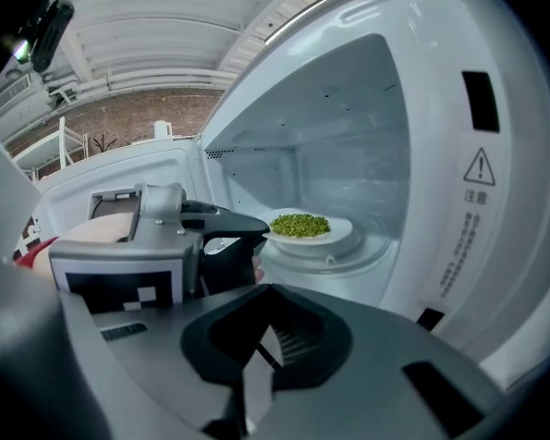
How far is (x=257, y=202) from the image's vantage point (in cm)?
30.9

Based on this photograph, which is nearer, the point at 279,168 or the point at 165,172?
the point at 165,172

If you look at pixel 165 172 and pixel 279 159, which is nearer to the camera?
pixel 165 172

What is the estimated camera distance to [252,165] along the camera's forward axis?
10.97 inches

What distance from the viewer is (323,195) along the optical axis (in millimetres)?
341

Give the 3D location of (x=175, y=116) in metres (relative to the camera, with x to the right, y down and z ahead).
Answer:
(-1.356, -1.402, 1.360)

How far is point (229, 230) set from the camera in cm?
12.5

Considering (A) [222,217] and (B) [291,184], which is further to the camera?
(B) [291,184]

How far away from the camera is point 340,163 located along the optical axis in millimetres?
280

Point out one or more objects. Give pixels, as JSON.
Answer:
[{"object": "turntable", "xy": [367, 255]}, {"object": "warning triangle", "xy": [480, 169]}]

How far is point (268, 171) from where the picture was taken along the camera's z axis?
30.9 cm

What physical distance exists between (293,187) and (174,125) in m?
2.110

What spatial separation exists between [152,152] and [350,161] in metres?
0.369

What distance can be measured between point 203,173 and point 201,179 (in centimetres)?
1.2

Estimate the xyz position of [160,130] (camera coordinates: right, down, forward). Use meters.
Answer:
(-1.161, -0.901, 1.002)

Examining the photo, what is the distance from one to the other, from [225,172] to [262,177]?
0.289ft

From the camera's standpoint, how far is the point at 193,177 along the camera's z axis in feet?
0.699

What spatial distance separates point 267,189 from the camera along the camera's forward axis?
0.320 m
